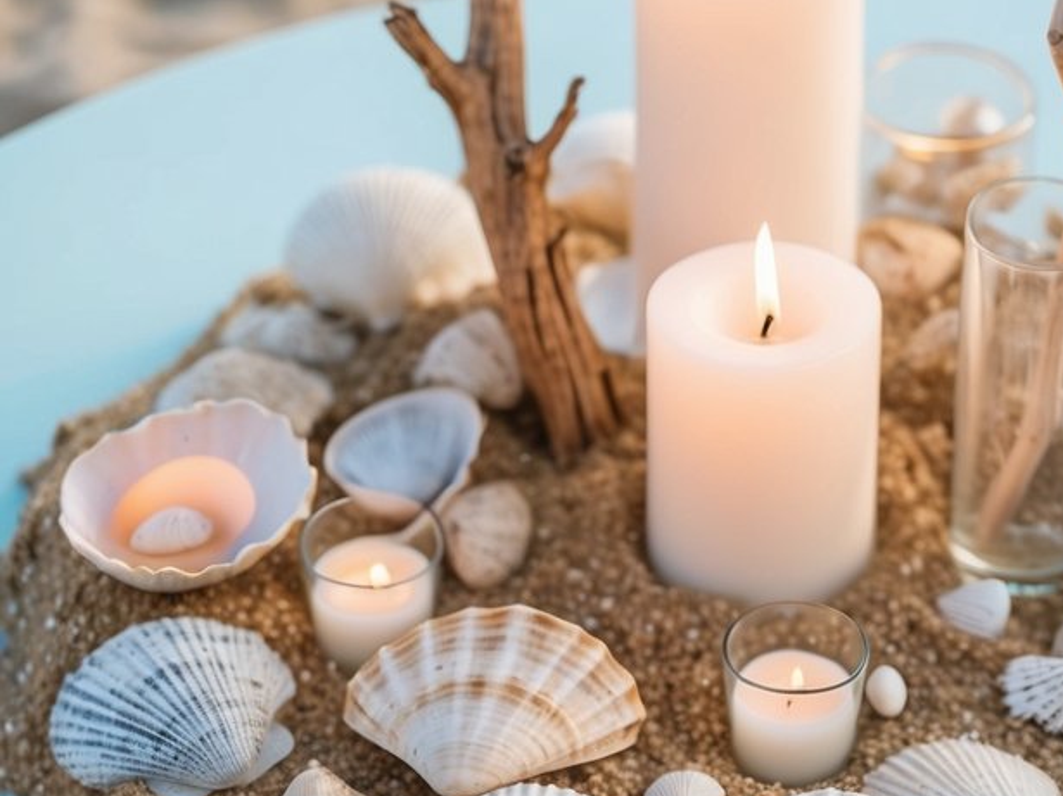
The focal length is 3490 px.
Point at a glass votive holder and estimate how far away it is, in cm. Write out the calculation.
Location: (944, 128)
Edge pixels: (875, 216), (996, 52)
Apparent span = sqrt((996 - 875)^2 + (216 - 52)^2) = 204 px
Real span: about 7.9 cm
Depth = focal length * real span / apparent span = 3490 * 7.9 / 204 = 135.2 cm
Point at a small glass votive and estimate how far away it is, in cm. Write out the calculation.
Location: (792, 689)
Edge pixels: (790, 784), (797, 605)
Apparent span = sqrt((797 - 790)^2 + (784 - 605)^2) = 179 px
Real span: about 5.8 cm
Depth = focal length * real span / apparent span = 3490 * 5.8 / 179 = 113.1 cm
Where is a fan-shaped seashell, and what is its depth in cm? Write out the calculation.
Location: (495, 698)
Edge pixels: (344, 703), (636, 696)
Apparent span = sqrt((636 - 344)^2 + (703 - 696)^2) = 292 px
Real span: about 9.2 cm
Depth = focal length * real span / apparent span = 3490 * 9.2 / 292 = 110.0 cm
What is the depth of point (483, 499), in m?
1.191
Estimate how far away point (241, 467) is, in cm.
119.1
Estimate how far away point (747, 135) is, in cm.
120.1
